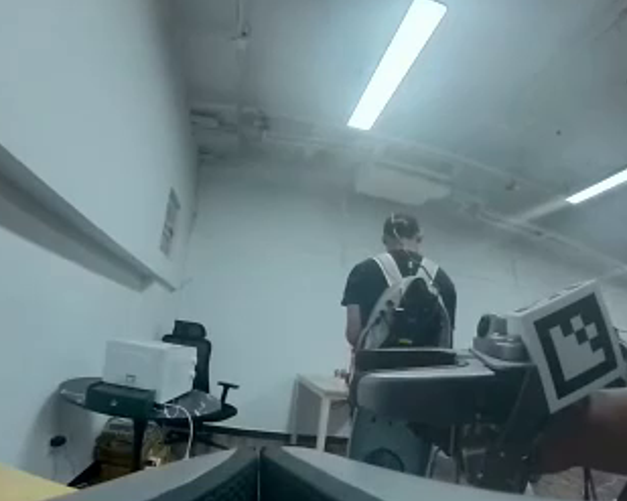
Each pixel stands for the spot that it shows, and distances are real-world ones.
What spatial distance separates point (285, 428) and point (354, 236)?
7.644 feet

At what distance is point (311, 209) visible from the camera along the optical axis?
3.669m

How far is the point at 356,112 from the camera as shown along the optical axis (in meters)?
2.446

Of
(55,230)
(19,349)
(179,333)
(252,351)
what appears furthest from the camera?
(252,351)

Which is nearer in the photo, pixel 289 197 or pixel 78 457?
pixel 78 457

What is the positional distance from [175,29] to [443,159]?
111.03 inches

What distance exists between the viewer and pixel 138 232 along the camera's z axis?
68.06 inches

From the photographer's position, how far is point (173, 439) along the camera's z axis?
211.6 cm

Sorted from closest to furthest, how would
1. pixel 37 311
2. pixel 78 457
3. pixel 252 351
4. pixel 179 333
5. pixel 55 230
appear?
pixel 37 311, pixel 55 230, pixel 78 457, pixel 179 333, pixel 252 351

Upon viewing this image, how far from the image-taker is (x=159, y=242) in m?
2.205

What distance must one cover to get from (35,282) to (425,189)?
12.190 feet

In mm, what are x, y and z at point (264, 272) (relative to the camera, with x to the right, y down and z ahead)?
(-528, 239, 3325)

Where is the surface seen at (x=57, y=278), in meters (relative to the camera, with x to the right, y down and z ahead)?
(-1.138, 0.091, 1.078)

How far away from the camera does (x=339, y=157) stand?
3.797 m

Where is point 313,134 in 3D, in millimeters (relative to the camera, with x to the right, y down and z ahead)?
(21, -1168, 3097)

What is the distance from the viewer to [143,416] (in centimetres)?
92.4

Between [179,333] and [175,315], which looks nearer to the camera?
[179,333]

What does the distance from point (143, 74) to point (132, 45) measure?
209mm

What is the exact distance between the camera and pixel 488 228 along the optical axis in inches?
168.18

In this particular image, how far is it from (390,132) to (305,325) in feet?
7.114

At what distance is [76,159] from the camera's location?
3.122 feet

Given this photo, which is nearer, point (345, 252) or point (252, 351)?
point (252, 351)

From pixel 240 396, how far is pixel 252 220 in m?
1.969
